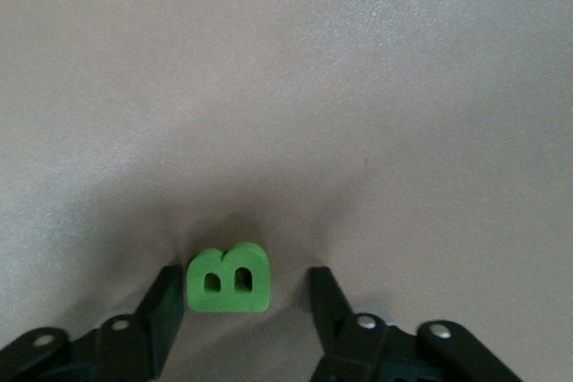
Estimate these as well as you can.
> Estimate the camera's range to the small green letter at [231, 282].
about 14.5 cm
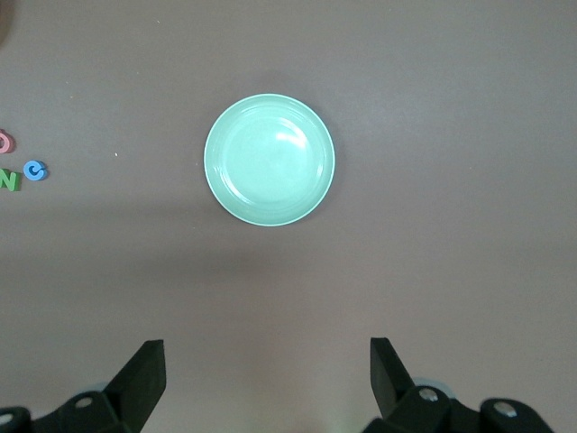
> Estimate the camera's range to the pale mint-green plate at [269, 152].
about 54.3 cm
